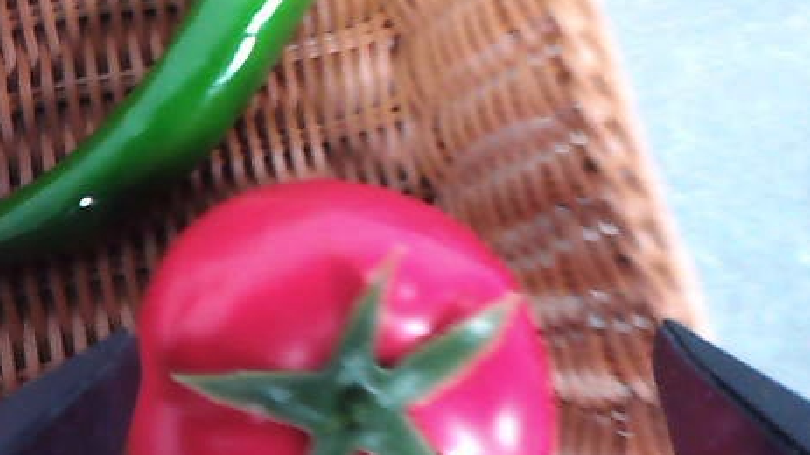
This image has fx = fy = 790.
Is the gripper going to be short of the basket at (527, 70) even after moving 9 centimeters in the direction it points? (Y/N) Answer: N
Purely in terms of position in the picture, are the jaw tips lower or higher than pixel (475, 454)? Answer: higher
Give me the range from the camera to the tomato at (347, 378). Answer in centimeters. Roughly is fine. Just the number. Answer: 13
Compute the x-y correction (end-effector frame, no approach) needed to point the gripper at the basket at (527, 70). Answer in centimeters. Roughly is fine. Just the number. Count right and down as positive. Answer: +3, -3
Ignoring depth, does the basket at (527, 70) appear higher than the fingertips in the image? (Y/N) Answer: Y
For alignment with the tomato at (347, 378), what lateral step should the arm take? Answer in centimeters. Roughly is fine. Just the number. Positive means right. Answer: -1
